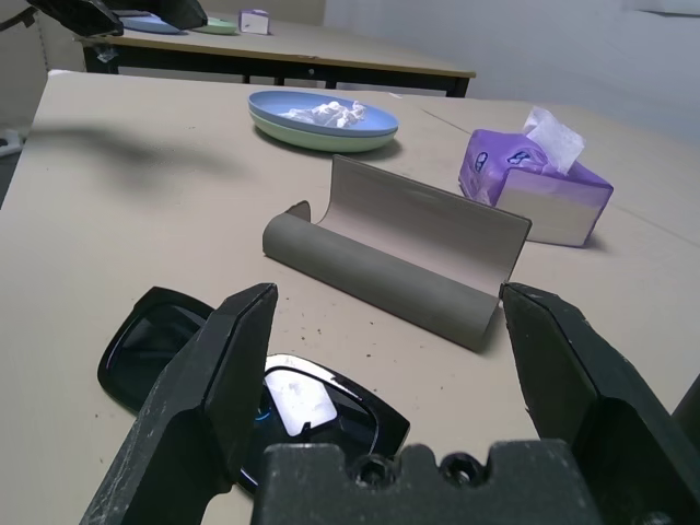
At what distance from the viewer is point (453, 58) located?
7.136 feet

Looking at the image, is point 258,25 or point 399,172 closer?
point 399,172

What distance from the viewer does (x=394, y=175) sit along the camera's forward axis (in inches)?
12.22

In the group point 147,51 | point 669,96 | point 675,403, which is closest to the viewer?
point 675,403

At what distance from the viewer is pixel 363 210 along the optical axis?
1.110 ft

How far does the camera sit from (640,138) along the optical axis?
0.930 m

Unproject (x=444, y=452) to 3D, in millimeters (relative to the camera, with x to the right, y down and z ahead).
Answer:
(42, 81, 182)

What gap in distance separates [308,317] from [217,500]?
11.0 centimetres

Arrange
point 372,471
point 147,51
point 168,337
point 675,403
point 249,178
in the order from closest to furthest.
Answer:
point 372,471, point 168,337, point 675,403, point 249,178, point 147,51

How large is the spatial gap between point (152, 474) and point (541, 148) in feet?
1.299

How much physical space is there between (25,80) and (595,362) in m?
2.700

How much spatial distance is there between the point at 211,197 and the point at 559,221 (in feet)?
0.961

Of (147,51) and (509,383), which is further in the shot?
(147,51)

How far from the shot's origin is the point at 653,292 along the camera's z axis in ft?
1.101

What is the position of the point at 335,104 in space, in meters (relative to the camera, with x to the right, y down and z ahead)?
(-0.011, -0.181, 0.502)

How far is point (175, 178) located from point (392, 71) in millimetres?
1128

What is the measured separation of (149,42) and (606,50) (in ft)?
4.935

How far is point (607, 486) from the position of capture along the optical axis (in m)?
0.077

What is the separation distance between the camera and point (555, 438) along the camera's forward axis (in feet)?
0.292

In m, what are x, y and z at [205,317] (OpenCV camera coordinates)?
(-0.065, 0.027, 0.200)

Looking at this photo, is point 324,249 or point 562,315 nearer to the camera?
point 562,315

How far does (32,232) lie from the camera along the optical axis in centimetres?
26.5

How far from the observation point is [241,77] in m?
1.232
